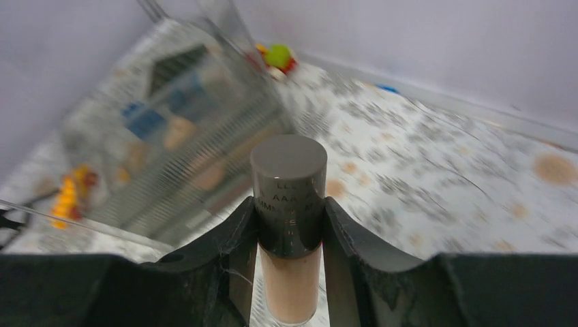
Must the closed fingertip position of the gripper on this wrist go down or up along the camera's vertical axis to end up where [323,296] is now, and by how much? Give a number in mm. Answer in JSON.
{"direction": "down", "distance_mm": 137}

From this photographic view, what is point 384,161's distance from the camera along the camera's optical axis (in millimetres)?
406

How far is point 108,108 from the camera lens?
0.65 meters

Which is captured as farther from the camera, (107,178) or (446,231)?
(107,178)

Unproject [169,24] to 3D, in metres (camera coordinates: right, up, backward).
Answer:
(-0.308, 0.357, -0.734)

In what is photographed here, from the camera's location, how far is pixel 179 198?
1.220 ft

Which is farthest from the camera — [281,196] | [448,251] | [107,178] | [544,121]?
[107,178]

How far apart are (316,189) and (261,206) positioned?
0.078 feet

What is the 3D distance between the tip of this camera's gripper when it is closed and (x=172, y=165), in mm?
234

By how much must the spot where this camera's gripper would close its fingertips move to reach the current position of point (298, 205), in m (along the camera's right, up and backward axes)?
(0.003, 0.004, 0.037)

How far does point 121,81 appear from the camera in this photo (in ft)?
2.24

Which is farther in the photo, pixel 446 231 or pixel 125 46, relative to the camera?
pixel 125 46

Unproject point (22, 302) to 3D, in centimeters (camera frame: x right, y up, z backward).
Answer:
(-2.8, -1.4, -3.1)

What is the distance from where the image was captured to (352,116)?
1.487 feet

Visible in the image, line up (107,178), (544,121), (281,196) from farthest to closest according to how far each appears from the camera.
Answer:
1. (107,178)
2. (544,121)
3. (281,196)

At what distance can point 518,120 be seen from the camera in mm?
377

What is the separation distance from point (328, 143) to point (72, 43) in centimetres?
65.3

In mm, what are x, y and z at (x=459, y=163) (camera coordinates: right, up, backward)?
(214, 4, -374)

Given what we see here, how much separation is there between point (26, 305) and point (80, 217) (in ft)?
1.96

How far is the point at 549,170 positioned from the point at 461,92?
141 mm

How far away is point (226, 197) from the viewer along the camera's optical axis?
16.68 inches

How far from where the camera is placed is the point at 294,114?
19.22 inches

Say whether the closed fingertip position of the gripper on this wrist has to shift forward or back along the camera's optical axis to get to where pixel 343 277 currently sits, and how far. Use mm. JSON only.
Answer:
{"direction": "back", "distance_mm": 67}

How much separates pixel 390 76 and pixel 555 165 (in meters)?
0.24

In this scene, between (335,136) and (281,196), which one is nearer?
(281,196)

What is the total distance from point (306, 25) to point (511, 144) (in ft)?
1.11

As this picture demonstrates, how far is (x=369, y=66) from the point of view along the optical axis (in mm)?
471
